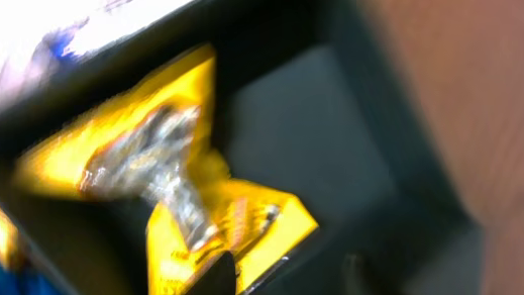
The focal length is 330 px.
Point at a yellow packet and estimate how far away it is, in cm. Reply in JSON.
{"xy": [262, 217], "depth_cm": 20.2}
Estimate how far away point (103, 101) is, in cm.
17.4
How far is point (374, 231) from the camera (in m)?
0.238
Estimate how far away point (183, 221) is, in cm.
18.4
